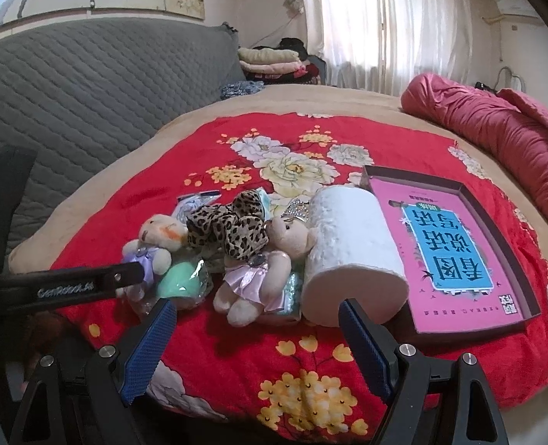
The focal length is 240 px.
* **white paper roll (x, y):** 348,254
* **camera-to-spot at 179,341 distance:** 8 inches
